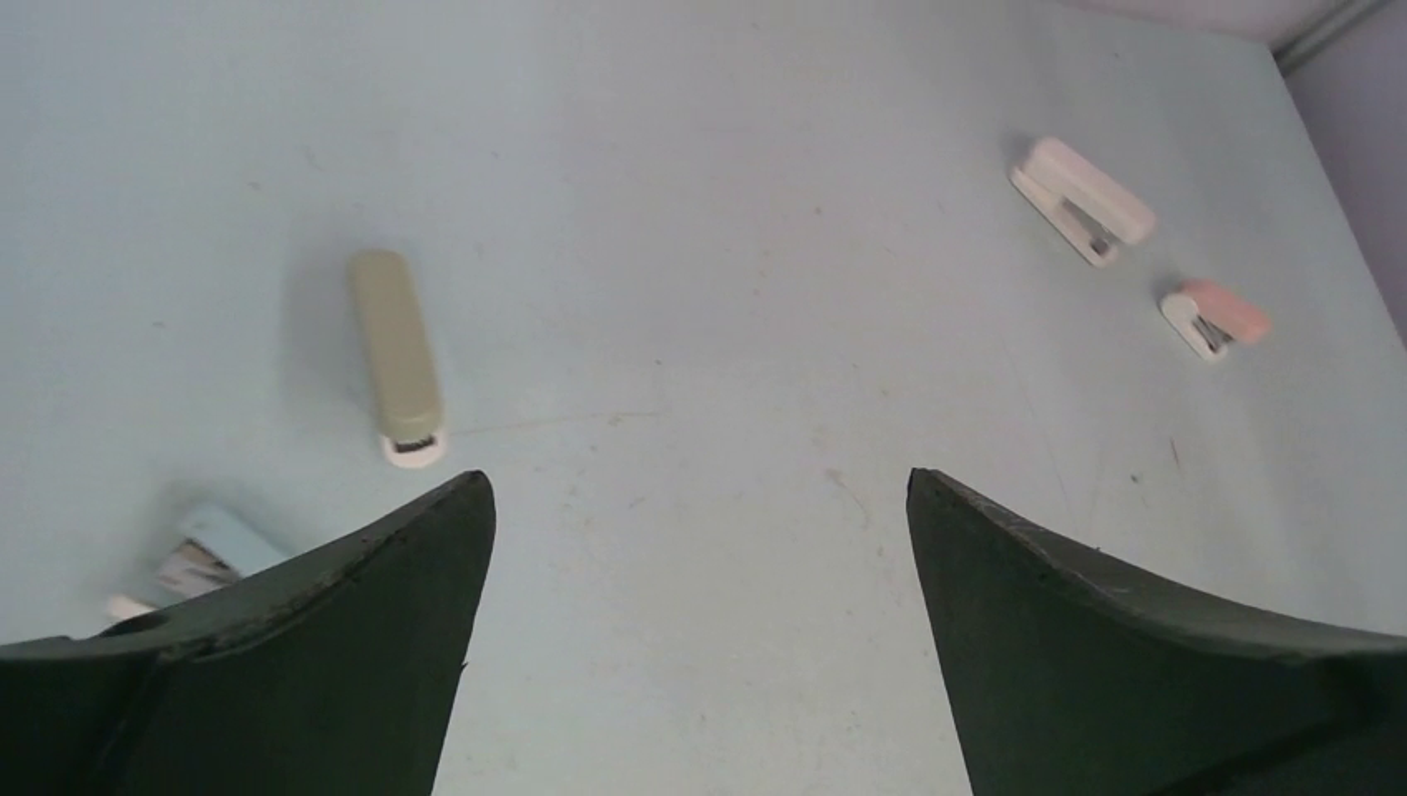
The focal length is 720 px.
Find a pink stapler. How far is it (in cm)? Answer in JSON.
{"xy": [1208, 314], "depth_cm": 54.2}
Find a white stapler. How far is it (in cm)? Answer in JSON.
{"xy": [1087, 206], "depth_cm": 53.2}
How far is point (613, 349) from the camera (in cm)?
41.9
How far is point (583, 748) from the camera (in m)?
0.346
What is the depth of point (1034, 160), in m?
0.538
